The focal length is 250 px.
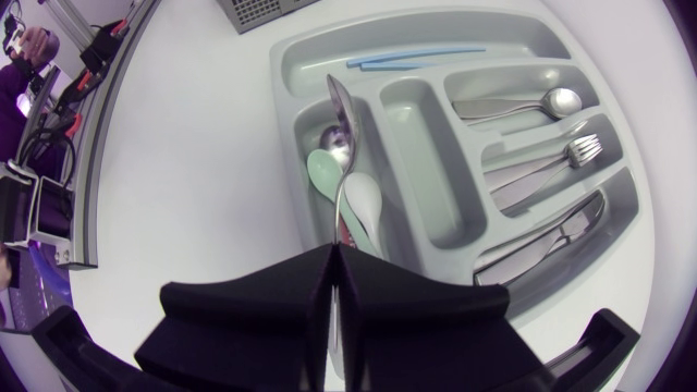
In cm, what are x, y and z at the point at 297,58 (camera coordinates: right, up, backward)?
(-4.0, 12.2, -21.8)

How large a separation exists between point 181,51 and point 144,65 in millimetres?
86

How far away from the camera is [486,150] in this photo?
153 millimetres

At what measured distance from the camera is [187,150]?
214 millimetres

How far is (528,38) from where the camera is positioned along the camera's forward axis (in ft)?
0.717

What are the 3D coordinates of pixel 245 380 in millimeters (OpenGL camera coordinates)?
(-15, -32, -29)

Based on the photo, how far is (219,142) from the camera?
21.3 centimetres

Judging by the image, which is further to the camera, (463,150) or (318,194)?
(318,194)

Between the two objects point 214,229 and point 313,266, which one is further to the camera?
point 214,229

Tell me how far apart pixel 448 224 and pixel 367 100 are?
10.8 centimetres

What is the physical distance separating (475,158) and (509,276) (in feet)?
0.329

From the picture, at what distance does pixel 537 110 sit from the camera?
205mm

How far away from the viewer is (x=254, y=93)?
22.8 centimetres

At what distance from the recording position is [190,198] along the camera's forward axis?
0.650 feet

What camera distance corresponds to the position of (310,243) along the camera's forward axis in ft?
0.495

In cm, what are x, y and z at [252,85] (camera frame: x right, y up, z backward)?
(-9.0, 10.2, -23.2)

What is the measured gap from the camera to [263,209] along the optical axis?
0.191 metres

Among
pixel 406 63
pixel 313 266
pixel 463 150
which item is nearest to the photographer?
pixel 313 266

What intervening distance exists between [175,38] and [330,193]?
1.197ft

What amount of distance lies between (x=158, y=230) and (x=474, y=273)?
279 mm

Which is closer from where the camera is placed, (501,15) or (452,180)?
(452,180)

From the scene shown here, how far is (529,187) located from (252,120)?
0.875 ft

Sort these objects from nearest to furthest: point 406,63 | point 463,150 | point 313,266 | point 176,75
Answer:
point 313,266
point 463,150
point 406,63
point 176,75
